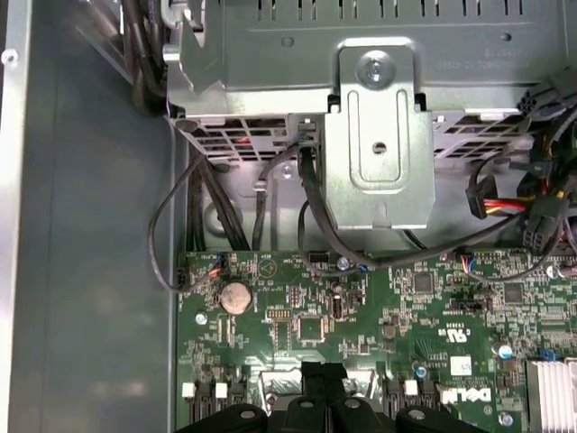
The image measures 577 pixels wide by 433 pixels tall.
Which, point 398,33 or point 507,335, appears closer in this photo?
point 398,33

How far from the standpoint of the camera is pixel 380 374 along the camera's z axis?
0.228 metres

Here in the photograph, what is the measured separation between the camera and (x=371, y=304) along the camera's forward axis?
0.766ft

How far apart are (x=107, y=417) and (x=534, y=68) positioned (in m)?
0.247

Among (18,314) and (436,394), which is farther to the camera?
(436,394)

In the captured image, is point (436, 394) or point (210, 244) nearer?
point (436, 394)

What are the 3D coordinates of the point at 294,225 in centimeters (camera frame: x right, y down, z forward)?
(0.4, 0.3, 25.4)

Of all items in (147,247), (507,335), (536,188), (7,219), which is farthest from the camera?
(507,335)

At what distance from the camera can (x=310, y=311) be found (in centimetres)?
23.4

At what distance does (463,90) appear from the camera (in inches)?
6.40

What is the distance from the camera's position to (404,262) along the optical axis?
0.745 feet

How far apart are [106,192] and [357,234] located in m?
0.161

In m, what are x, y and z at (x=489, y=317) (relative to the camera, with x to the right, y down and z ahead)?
(0.130, 0.063, 0.230)

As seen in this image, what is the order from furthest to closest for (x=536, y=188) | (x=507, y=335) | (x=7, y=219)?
(x=507, y=335), (x=536, y=188), (x=7, y=219)

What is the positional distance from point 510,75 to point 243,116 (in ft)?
0.405

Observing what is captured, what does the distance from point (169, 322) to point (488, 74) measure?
8.86 inches

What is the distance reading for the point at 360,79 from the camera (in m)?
0.162

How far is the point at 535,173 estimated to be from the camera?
155 mm

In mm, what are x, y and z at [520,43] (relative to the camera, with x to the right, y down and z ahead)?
(106, -81, 161)

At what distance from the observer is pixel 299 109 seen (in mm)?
164

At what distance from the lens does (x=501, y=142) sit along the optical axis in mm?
212

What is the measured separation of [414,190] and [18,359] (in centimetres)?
15.5

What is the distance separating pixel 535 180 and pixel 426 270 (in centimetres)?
8.4
